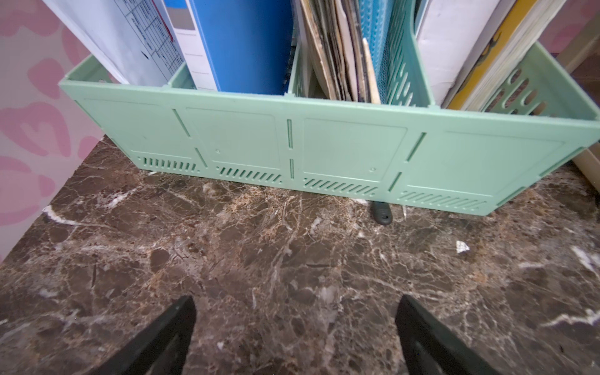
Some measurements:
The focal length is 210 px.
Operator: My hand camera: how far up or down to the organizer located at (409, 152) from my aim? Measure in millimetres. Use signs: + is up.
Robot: 45
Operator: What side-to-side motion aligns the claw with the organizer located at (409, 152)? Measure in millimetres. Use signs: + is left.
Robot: -76
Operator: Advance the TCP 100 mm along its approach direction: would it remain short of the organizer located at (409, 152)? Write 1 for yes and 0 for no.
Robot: 0
